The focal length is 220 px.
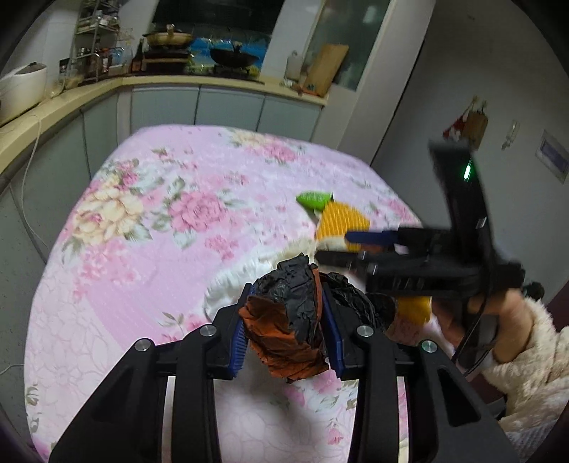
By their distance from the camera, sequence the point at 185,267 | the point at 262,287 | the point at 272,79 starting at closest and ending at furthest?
the point at 262,287, the point at 185,267, the point at 272,79

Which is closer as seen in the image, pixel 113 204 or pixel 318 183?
pixel 113 204

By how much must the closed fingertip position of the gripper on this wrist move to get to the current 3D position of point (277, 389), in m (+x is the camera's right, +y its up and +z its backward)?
(-0.005, -0.086, -0.013)

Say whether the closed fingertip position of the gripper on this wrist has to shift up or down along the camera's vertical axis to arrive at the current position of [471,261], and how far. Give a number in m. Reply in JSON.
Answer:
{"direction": "up", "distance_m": 0.019}

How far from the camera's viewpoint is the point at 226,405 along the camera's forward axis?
123 millimetres

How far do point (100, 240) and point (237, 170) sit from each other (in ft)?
0.830

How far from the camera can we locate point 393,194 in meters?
0.505

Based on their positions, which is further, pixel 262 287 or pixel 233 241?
pixel 233 241

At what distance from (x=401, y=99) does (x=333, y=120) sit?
163.8 centimetres

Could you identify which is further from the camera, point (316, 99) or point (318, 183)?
point (316, 99)

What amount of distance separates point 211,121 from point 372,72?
90.5cm

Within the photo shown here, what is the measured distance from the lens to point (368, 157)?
126.5 cm

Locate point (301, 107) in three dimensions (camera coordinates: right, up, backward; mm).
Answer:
(108, 774, -1155)

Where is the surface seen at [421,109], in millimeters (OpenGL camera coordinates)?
(1507, 1392, -1752)

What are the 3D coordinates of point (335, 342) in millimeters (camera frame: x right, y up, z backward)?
(18, -37, -69)

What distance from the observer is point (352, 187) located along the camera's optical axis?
454 mm

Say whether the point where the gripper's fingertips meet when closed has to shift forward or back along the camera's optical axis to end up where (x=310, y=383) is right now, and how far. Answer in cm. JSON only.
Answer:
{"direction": "forward", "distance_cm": 2.3}

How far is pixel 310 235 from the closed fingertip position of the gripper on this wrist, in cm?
17.3

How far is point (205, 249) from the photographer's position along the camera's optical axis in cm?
22.7

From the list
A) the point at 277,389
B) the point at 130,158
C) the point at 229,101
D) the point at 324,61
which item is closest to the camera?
the point at 277,389

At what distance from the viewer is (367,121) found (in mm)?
1063

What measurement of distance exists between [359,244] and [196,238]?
0.184 m

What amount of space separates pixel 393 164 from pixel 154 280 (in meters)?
2.702

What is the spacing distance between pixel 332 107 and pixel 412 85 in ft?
5.385

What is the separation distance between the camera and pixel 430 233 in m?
0.175

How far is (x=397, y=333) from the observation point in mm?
209

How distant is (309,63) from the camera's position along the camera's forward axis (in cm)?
128.5
